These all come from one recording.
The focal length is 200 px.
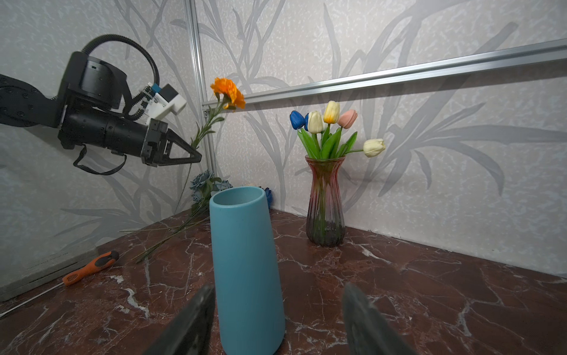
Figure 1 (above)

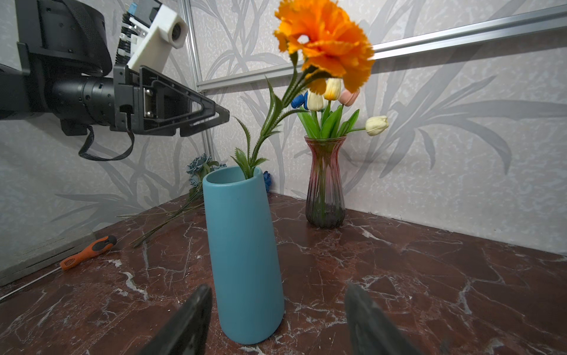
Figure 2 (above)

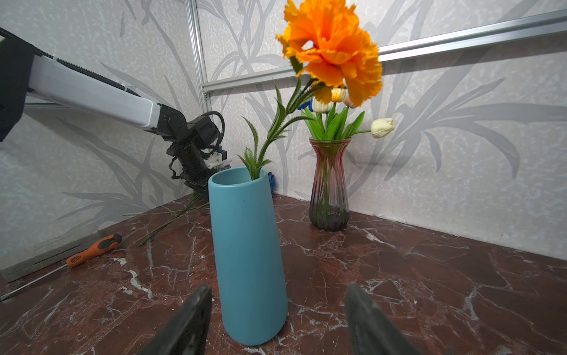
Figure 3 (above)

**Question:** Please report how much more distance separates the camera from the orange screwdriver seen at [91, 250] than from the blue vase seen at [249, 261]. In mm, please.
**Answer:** ~229 mm

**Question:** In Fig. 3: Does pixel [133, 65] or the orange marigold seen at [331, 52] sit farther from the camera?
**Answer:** pixel [133, 65]

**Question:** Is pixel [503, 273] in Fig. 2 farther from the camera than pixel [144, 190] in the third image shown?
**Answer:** nope

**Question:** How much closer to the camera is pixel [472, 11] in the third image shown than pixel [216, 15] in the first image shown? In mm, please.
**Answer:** 382 mm

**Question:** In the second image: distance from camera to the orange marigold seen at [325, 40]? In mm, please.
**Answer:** ~128 mm

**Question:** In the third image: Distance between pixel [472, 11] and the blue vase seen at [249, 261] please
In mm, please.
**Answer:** ~596 mm

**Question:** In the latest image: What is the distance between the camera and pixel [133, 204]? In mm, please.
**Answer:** ~730 mm

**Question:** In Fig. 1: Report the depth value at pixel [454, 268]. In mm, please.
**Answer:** ~417 mm

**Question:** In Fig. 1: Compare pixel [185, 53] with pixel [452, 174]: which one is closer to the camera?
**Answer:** pixel [452, 174]

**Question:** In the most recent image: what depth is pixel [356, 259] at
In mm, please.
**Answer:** ~412 mm

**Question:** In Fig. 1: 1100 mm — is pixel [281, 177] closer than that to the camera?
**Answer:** yep

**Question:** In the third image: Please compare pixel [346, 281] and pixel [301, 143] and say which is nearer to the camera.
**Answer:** pixel [346, 281]

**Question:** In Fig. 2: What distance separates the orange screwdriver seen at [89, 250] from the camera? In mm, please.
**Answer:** ~463 mm

